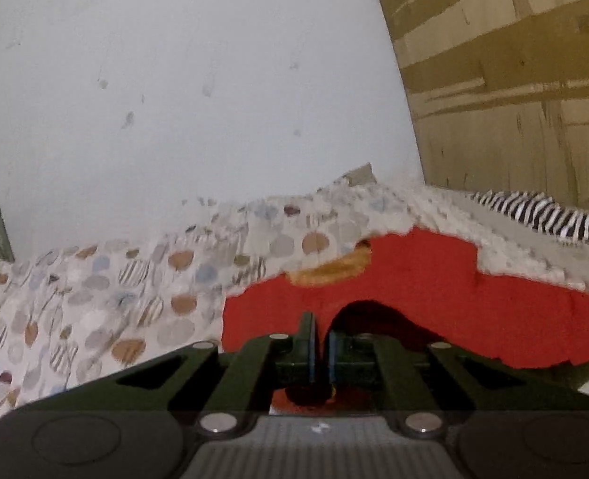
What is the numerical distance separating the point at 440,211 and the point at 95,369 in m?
0.786

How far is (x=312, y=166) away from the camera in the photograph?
1662mm

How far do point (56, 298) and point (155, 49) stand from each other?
1314 mm

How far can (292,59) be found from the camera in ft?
5.056

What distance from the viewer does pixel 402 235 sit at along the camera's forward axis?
669 millimetres

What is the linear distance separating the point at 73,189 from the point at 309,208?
130.6 centimetres

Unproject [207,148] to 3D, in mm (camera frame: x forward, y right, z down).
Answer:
(1566, -410, -421)

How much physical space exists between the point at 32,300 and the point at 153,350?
41.1 cm

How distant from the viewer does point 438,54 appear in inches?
49.84

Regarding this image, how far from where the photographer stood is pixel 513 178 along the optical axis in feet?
3.554

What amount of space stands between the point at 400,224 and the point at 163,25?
4.899ft

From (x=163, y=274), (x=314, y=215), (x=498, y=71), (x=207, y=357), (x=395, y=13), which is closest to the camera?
(x=207, y=357)

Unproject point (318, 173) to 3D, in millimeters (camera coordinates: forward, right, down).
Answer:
(1672, 112, -318)

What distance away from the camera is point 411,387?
73 millimetres

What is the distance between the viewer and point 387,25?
155.9cm

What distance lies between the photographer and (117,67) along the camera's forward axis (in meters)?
1.402

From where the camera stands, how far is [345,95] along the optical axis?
5.305 ft

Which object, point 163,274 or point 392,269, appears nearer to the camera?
point 392,269

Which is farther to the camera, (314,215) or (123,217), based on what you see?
(123,217)

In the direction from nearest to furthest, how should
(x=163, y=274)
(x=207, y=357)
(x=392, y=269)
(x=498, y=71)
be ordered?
(x=207, y=357) → (x=392, y=269) → (x=163, y=274) → (x=498, y=71)

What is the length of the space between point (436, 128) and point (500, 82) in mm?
508

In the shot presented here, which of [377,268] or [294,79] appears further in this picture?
[294,79]

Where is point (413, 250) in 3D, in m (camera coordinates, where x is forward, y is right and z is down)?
(0.602, 0.213, 0.019)
